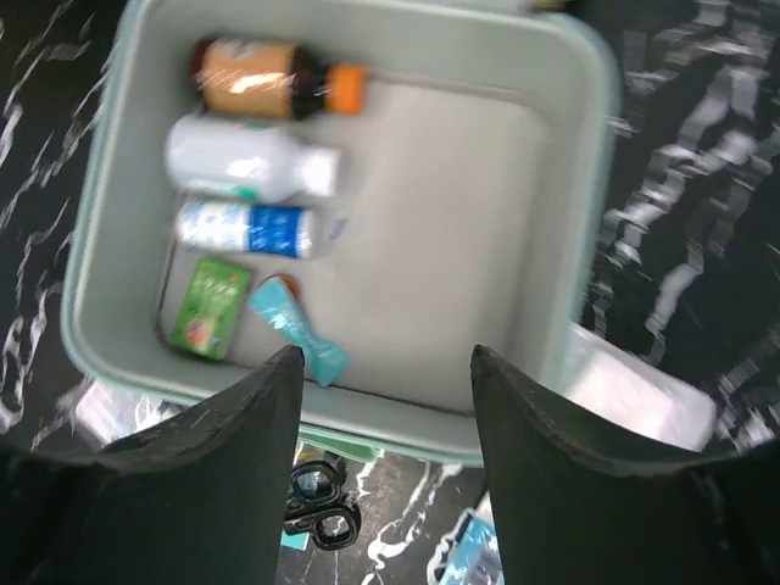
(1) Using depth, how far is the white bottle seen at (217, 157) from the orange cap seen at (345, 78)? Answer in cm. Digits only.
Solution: 8.8
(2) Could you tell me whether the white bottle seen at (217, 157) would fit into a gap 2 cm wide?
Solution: no
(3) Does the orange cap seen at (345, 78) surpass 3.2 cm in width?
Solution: no
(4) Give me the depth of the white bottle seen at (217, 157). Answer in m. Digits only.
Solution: 0.279
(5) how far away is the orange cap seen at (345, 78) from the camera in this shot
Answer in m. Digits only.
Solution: 0.280
